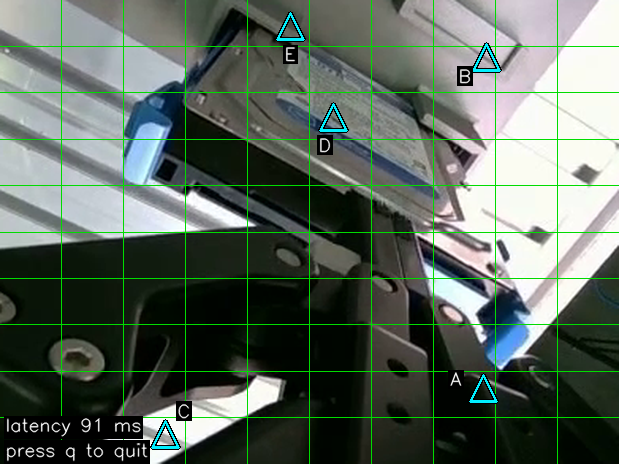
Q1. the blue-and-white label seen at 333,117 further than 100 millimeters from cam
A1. yes

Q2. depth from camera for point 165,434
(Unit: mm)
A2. 407 millimeters

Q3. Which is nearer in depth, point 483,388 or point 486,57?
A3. point 483,388

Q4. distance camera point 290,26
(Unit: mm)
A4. 276 millimeters

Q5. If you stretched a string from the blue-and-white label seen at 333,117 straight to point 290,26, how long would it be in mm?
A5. 91 millimeters

